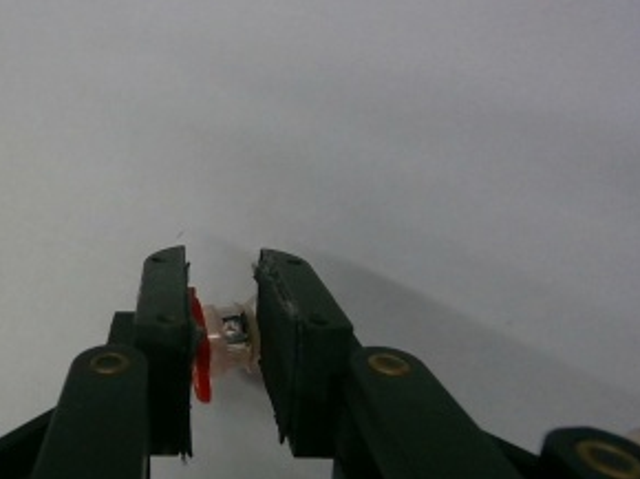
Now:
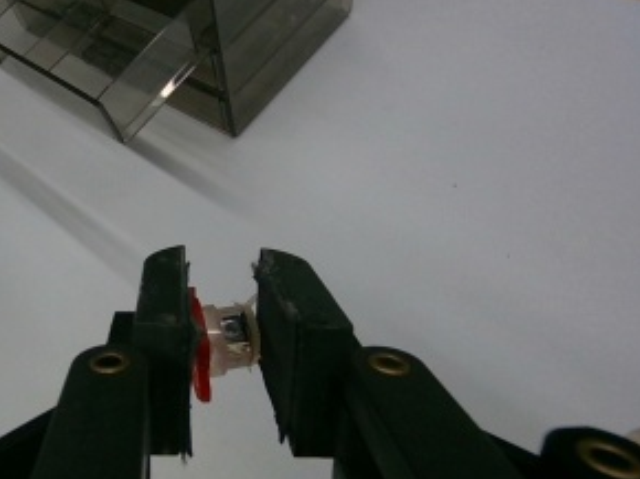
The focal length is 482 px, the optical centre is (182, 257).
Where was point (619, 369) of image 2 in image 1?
out of view
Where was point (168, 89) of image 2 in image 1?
out of view
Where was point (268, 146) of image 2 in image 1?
out of view
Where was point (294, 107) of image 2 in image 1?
out of view
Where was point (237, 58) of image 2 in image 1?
out of view
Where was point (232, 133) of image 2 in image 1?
out of view
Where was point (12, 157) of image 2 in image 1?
out of view
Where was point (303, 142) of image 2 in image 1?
out of view
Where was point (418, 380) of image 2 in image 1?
on the gripper
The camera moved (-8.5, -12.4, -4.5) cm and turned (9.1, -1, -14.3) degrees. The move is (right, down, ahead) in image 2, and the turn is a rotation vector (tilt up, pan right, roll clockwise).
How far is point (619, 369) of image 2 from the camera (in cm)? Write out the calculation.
Same point in image 1: out of view, so can't triangulate
Depth by eye ≈ 20.5 cm
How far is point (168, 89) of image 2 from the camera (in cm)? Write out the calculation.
Same point in image 1: out of view, so can't triangulate
Depth by eye ≈ 24.0 cm
